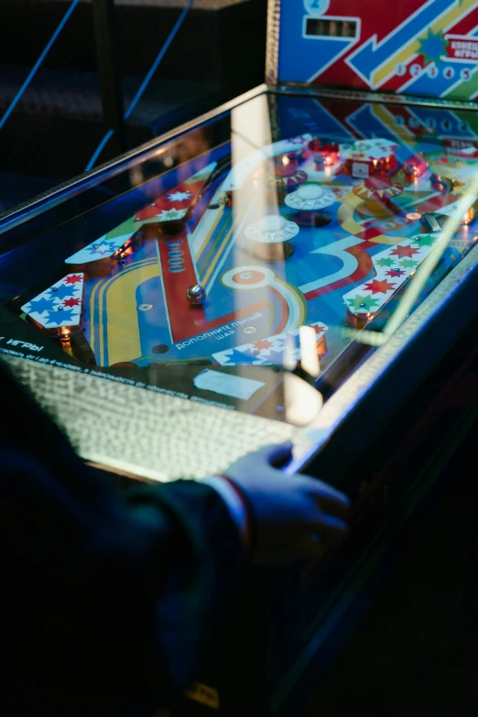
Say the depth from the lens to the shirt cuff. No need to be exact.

92 cm

